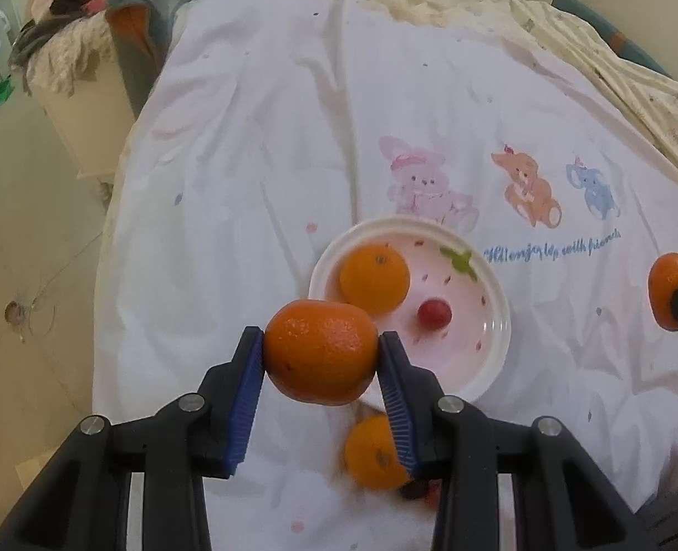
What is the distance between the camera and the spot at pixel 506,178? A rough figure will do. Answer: About 42 centimeters from the camera.
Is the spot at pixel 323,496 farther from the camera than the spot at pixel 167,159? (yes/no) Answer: No.
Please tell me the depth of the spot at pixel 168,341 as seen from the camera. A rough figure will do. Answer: 25 centimeters, roughly.
